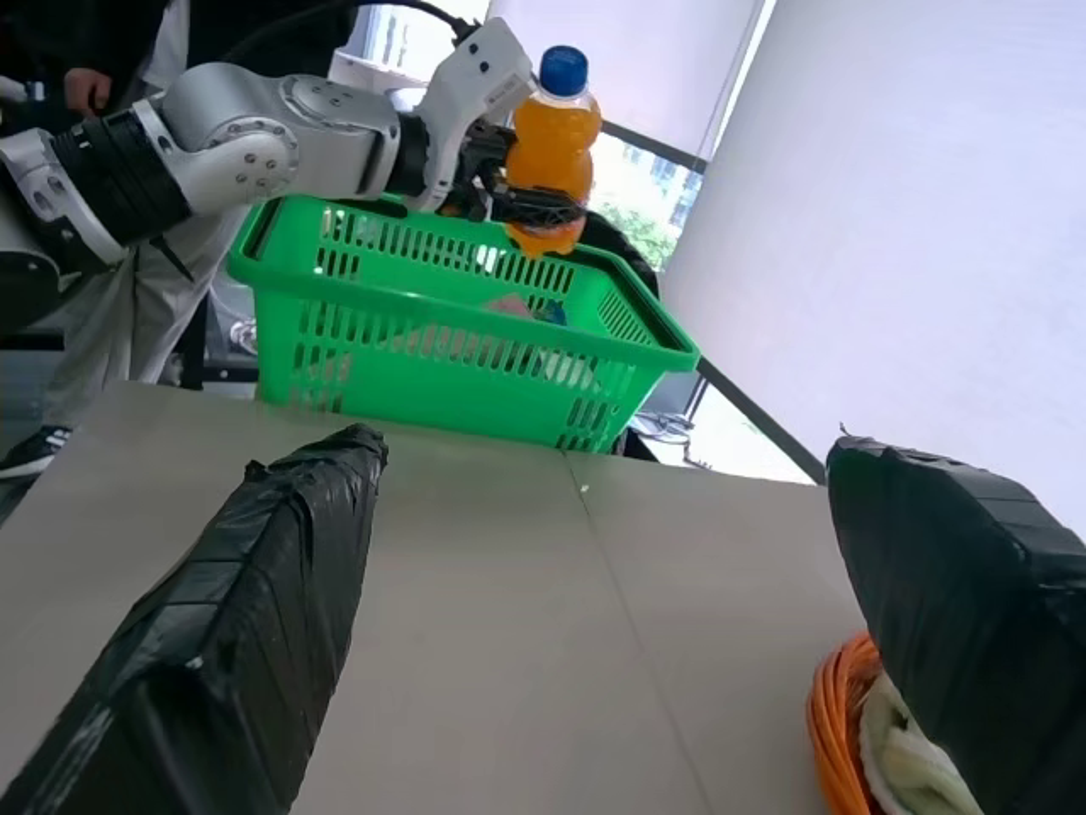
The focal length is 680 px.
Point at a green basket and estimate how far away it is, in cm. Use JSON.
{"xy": [379, 323], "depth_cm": 48.7}
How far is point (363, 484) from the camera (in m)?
0.090
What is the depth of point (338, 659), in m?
0.085
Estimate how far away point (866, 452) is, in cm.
9.1
